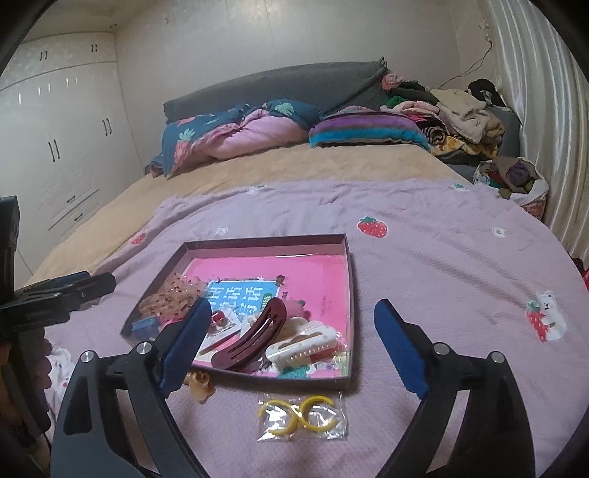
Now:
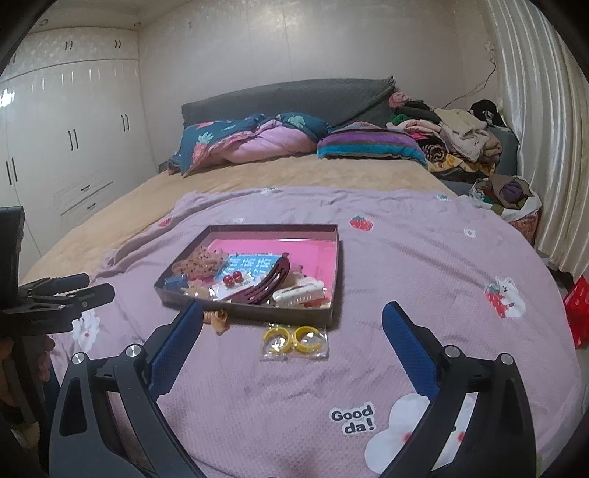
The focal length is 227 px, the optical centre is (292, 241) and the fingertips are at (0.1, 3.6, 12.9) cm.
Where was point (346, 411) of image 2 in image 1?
out of view
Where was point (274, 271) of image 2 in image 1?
[266, 316]
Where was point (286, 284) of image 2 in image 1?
[284, 334]
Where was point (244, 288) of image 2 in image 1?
[228, 334]
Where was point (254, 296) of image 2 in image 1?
[240, 353]
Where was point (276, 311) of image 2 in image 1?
[272, 381]
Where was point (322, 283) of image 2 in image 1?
[333, 330]
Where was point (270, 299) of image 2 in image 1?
[262, 357]
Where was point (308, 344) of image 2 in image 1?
[319, 420]
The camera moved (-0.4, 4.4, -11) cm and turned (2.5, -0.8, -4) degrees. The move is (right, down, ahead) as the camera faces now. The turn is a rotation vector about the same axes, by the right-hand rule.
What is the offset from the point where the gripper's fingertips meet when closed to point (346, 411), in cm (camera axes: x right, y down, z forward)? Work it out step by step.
Same point in image 1: out of view, so can't triangulate
Estimated depth ≈ 18.2 cm
Right of the camera ≈ 5.6 cm
Down from the camera ≈ 17.9 cm
From the fingertips = (right, down, depth) - fingertips = (5.6, 17.9, 18.2) - (0.1, 3.6, 12.9) = (5.5, 14.3, 5.3) cm
If I closed now, would that point be between the fingertips? no
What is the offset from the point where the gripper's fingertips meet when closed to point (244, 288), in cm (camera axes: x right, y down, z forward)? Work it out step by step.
Same point in image 1: (228, 334)
Lens distortion: too large to triangulate
Estimated depth ≈ 36.4 cm
Right of the camera ≈ -8.0 cm
Down from the camera ≈ 7.8 cm
From the fingertips = (right, down, depth) - fingertips = (-8.0, 7.8, 36.4) - (0.1, 3.6, 12.9) = (-8.1, 4.2, 23.5) cm
If I closed now, would that point be between the fingertips? no
